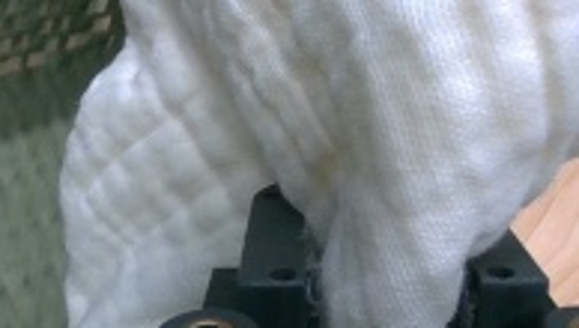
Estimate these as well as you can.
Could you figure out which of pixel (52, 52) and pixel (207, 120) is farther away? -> pixel (52, 52)
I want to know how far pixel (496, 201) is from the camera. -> about 80 millimeters
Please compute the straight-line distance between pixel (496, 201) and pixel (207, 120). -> about 52 millimeters
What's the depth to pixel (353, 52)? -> about 80 millimeters
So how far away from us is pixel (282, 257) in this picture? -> about 86 millimeters
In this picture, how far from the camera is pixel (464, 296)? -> about 83 millimeters
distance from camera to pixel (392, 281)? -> about 80 millimeters
